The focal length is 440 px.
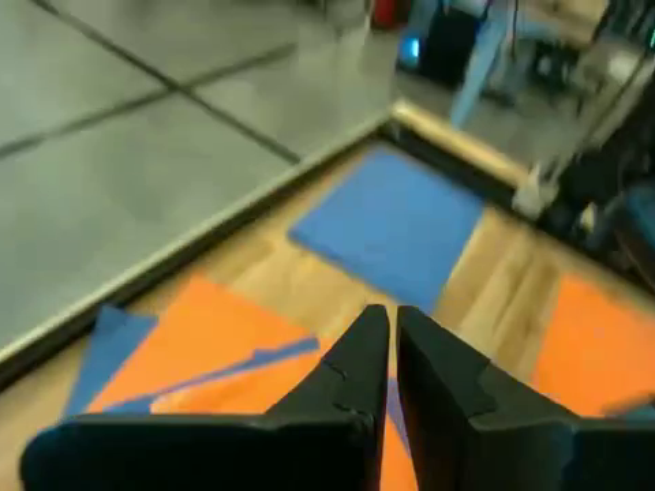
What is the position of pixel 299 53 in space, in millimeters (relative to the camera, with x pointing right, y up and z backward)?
(-191, 1328, -3076)

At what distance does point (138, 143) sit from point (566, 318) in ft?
6.581

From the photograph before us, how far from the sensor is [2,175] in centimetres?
181.0

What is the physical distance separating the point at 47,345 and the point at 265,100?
232.2 cm

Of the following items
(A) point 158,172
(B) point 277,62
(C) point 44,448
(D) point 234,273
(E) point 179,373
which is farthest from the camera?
(B) point 277,62

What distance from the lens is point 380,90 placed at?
2.946 m

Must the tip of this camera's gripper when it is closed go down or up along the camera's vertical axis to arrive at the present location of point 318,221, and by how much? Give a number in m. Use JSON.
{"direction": "up", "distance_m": 0.056}

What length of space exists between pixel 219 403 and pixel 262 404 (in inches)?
1.75

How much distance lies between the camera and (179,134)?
2.210 meters

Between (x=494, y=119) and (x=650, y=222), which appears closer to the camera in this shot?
(x=650, y=222)

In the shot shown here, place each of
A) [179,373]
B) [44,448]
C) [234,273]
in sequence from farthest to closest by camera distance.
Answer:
[234,273] > [179,373] > [44,448]

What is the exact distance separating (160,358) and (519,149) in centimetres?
258.3

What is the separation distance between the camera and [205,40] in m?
2.921

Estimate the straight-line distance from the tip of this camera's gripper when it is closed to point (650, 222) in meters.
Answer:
0.240

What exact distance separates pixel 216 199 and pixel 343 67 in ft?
5.388

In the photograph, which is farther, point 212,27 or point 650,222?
point 212,27

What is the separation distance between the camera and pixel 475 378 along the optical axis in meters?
0.068

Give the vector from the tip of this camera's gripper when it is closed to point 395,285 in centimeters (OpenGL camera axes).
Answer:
(8.0, -3.6, -50.5)

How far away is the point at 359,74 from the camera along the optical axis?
305.6 centimetres

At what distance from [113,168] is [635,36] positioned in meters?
2.246

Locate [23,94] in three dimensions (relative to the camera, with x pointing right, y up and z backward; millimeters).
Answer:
(-1467, 729, -2187)

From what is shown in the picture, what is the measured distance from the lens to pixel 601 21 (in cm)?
179.4

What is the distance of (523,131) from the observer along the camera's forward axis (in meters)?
2.754

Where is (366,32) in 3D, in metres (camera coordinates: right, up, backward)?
(0.320, 1.742, -3.599)

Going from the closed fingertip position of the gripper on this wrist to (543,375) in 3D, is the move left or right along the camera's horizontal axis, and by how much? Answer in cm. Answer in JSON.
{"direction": "right", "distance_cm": 26.5}

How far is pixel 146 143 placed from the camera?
83.19 inches
